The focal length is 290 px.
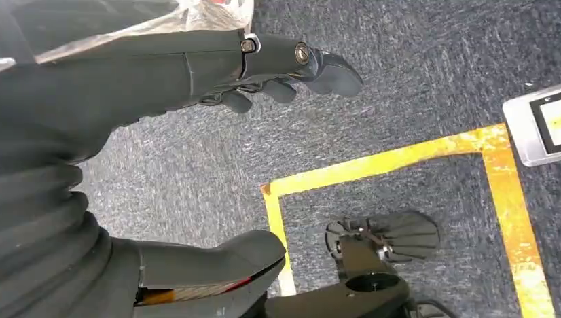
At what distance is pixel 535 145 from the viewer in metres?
0.45

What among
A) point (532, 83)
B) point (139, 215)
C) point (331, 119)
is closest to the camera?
point (532, 83)

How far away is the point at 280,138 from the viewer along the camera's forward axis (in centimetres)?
69.2

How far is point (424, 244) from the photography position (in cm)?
52.4

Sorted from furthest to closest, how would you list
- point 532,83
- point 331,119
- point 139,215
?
point 139,215 > point 331,119 > point 532,83

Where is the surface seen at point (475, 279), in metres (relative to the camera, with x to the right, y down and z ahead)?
(0.333, 0.207, 0.487)

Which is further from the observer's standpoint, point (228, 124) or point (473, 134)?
point (228, 124)

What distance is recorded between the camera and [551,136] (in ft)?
1.45

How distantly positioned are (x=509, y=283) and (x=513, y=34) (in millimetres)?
411

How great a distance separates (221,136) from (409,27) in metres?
0.50

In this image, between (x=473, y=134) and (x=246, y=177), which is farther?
(x=246, y=177)

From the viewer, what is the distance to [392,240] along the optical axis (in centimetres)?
54.8

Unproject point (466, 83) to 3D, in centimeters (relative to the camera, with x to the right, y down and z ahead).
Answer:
(33.1, -13.5, 51.0)

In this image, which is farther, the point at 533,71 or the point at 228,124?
the point at 228,124

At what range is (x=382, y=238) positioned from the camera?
1.813 ft

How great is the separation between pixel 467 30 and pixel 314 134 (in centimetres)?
34.1

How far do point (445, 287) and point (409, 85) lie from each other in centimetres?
37.9

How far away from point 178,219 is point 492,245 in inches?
29.33

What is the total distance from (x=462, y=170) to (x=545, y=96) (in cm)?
16.5

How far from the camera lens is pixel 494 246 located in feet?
1.56

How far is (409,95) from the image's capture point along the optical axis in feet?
1.83

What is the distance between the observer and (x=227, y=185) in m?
0.76

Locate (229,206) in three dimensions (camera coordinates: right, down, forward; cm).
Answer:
(-13.3, 12.4, 75.5)
